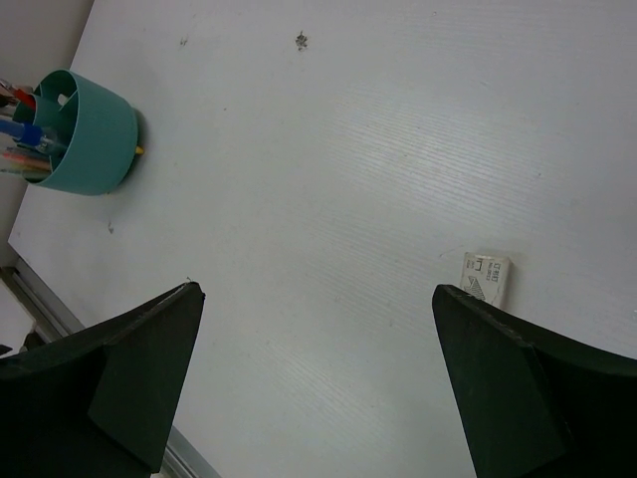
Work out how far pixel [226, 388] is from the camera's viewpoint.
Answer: approximately 39.7 centimeters
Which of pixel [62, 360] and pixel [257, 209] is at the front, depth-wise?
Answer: pixel [62, 360]
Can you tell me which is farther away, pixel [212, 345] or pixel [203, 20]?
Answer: pixel [203, 20]
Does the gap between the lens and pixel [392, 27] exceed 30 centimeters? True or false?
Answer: true
